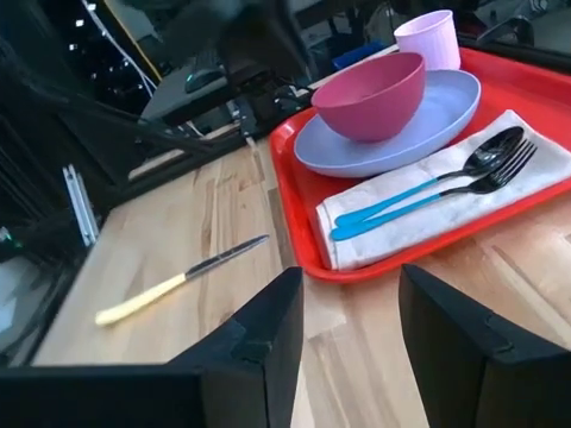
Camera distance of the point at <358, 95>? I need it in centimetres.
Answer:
54.3
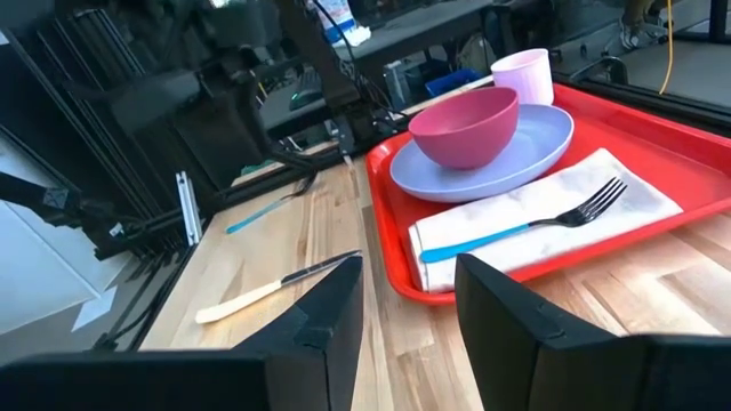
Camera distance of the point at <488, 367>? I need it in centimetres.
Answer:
7.9
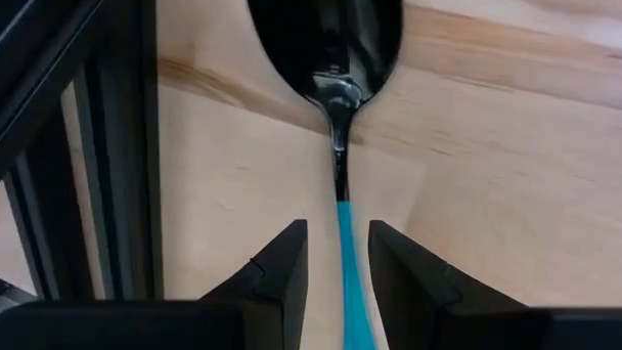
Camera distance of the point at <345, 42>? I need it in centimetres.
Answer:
10.1
